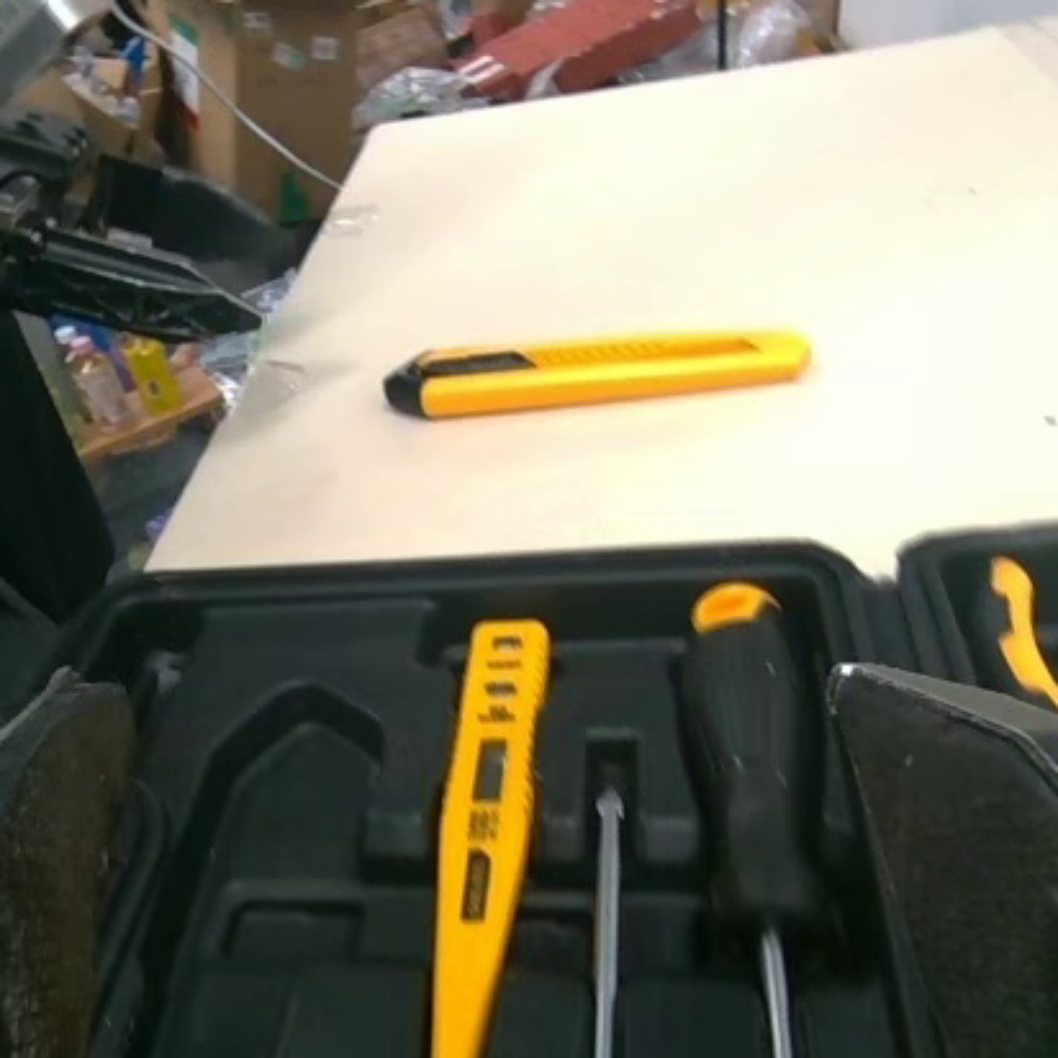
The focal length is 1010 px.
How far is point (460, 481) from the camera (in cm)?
31.4
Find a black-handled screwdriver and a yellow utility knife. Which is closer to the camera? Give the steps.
Black-handled screwdriver: pixel (743, 686), depth ≈ 20.4 cm
Yellow utility knife: pixel (458, 383), depth ≈ 33.4 cm
Depths: 20.4 < 33.4
Answer: black-handled screwdriver
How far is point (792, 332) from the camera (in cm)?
32.8
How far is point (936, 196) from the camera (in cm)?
41.6
